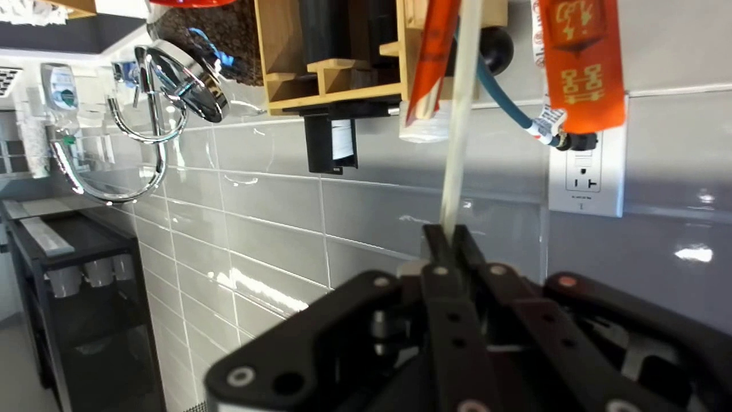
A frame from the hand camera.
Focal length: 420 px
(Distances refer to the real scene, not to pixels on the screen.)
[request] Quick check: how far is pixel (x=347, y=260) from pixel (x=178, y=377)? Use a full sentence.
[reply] The real-world distance between pixel (x=347, y=260) and pixel (x=178, y=377) is approximately 47.1in.
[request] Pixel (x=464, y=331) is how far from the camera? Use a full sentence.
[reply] Relative to the camera, pixel (x=464, y=331) sits at a depth of 3.6in.
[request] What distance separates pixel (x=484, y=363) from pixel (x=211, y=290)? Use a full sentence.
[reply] Measured point to point, pixel (x=484, y=363) and pixel (x=211, y=290) are 47.0in apart.
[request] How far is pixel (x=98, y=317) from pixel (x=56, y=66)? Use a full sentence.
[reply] The vector from pixel (x=98, y=317) to pixel (x=56, y=66) has a length of 36.3in.
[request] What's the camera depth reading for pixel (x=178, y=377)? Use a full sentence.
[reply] By my estimate, pixel (x=178, y=377) is 60.9in from the camera.
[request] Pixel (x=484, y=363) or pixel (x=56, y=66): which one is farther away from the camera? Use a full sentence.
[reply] Of pixel (x=484, y=363) and pixel (x=56, y=66), the one with the larger depth is pixel (x=56, y=66).
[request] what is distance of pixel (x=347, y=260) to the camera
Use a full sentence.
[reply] Pixel (x=347, y=260) sits 27.9in from the camera.
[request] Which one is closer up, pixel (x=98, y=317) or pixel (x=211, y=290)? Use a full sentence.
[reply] Of pixel (x=98, y=317) and pixel (x=211, y=290), the one in front from the camera's view is pixel (x=211, y=290).
